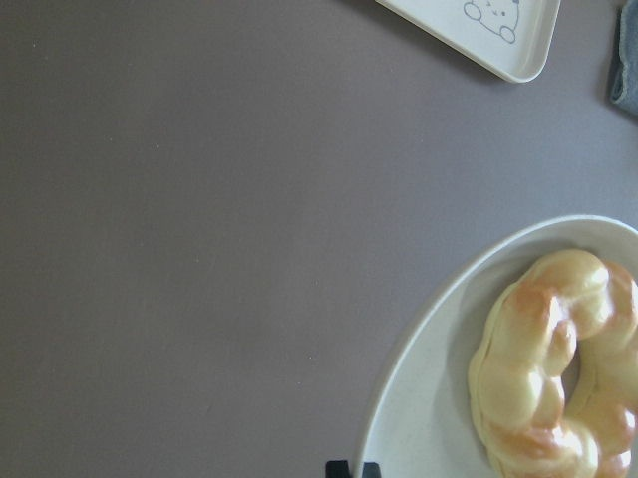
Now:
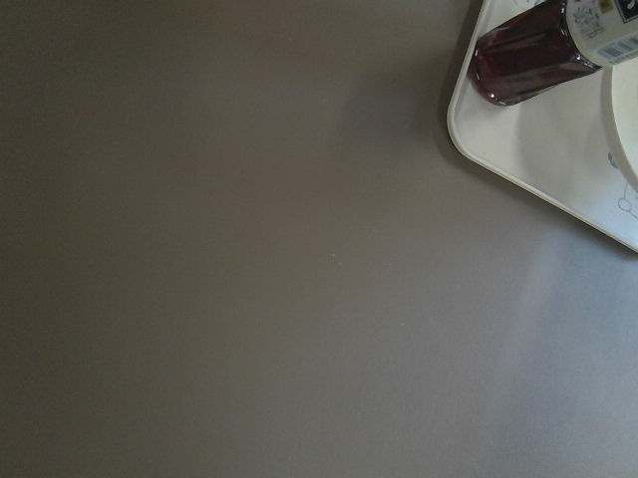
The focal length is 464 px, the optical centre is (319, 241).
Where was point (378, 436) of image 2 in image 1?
[166, 304]
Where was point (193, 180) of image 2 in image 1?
out of view
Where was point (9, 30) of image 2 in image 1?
out of view
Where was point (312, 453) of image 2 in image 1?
[66, 328]
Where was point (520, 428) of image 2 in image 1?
[368, 291]
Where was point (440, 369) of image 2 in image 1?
[250, 220]
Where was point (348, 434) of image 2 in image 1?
[120, 303]
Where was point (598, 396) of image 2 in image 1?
[469, 253]
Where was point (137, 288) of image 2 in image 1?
out of view
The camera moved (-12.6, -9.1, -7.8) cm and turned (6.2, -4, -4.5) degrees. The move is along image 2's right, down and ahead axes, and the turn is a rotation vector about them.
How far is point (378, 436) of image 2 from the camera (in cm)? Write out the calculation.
In image 1: (166, 304)
Lens distortion: small
Without the rotation = (166, 304) rotated by (-6.2, 4, 4.5) degrees = (192, 343)
Disparity in x = 192 - 378 = -186 px
Pixels from centre = 192 - 319 = -127 px
Depth = (focal length × move right - pixels from centre × move ahead) / disparity = (464 × (-12.6) - (-127) × (-7.8)) / (-186) = (-5846.4 - 990.6) / (-186) = -6837 / (-186) = 36.8 cm
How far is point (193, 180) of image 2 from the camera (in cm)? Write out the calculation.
In image 1: out of view, so can't triangulate
Depth by eye ≈ 31.9 cm
